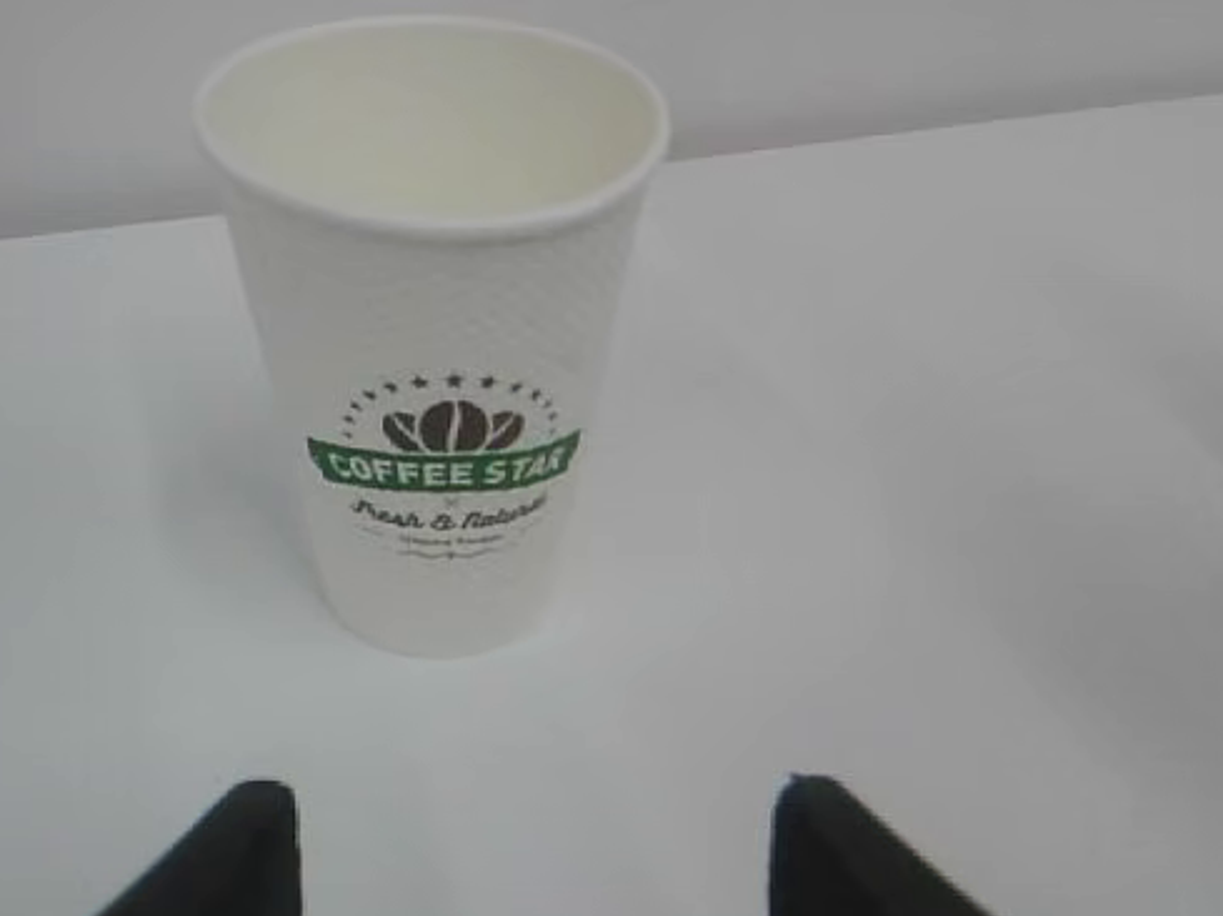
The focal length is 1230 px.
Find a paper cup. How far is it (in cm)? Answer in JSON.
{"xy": [438, 176], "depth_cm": 27.0}
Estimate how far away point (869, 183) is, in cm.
46.7
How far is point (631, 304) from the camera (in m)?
0.400
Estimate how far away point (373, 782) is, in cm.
25.6
